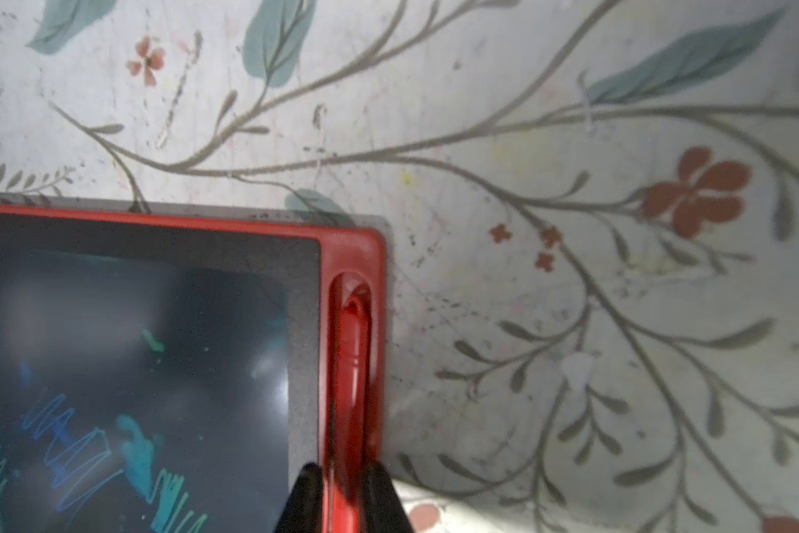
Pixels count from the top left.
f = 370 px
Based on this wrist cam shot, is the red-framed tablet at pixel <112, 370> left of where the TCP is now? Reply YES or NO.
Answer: YES
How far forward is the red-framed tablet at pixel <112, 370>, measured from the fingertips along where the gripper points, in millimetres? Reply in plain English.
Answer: Depth-wise, along the approach, the red-framed tablet at pixel <112, 370> lies in front of the fingers by 27 millimetres.
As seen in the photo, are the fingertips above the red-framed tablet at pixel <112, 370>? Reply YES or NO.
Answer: NO.
